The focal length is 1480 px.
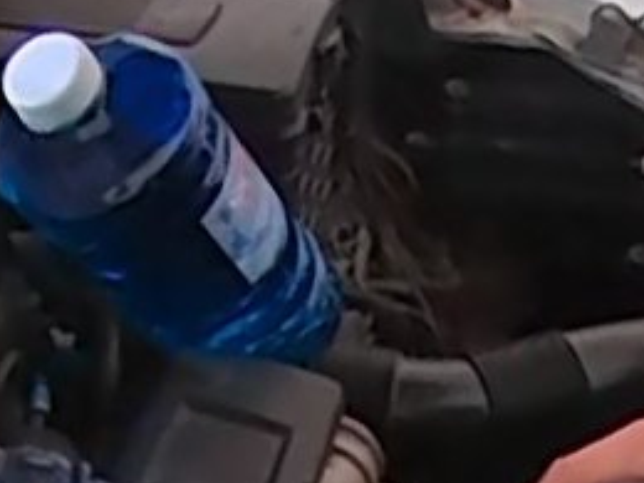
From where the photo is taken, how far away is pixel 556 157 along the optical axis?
1.26 m

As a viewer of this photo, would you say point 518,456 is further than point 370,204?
No

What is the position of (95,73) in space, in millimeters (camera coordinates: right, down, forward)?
(-98, -73, 643)

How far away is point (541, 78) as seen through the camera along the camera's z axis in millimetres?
1237

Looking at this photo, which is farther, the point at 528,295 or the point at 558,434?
the point at 528,295

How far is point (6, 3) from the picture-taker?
103.3 centimetres

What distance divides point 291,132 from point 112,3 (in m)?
0.20

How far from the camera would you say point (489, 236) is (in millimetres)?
1261

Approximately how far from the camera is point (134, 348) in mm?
718

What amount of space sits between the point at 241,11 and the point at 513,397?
348 mm

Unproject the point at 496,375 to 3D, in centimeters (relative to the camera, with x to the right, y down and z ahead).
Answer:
(10.4, 7.9, 87.5)

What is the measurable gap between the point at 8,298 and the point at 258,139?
0.901 ft

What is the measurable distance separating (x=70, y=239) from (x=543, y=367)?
328 mm

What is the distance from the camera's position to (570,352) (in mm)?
886

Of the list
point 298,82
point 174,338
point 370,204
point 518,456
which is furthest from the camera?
point 370,204

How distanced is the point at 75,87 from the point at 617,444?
0.27 metres

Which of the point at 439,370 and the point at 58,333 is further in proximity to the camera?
the point at 439,370

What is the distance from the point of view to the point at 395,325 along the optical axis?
1.13m

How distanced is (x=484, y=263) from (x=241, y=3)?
0.35 m

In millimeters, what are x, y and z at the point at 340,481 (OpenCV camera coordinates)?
(10, 124, 768)

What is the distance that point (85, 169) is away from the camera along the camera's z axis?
65.5 cm

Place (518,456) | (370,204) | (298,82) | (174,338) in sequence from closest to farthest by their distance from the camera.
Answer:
(174,338) → (518,456) → (298,82) → (370,204)

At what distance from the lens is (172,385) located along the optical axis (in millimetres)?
731
